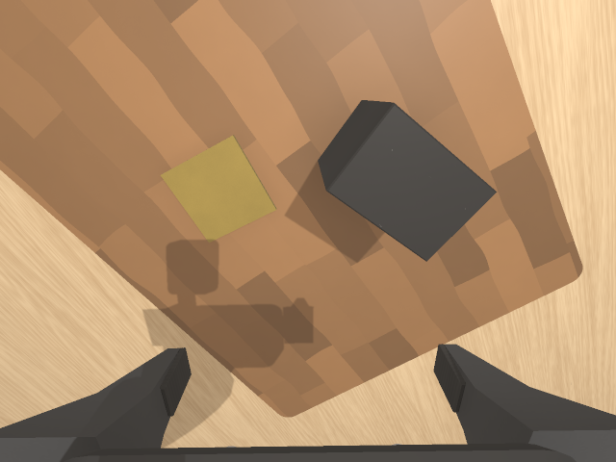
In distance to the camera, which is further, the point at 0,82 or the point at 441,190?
the point at 0,82

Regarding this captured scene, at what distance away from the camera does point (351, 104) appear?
0.23m

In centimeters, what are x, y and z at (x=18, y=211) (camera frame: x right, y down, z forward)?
(-25.2, -1.7, 26.2)

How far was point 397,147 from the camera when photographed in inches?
6.29

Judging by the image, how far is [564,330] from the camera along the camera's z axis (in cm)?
33.5

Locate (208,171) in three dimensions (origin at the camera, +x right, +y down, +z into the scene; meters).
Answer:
(-0.082, -0.049, 0.247)

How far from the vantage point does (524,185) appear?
10.34 inches

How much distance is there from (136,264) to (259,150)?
0.16m

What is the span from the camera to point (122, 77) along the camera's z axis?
22.1 centimetres

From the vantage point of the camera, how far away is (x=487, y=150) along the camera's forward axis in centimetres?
24.9

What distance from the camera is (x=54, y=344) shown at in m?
0.32

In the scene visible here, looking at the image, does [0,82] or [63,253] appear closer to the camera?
[0,82]

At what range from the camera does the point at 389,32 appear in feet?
0.70

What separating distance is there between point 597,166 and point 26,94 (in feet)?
1.51

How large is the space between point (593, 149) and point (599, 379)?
302 millimetres

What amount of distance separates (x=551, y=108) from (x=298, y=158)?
204 mm

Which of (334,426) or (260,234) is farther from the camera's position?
(334,426)
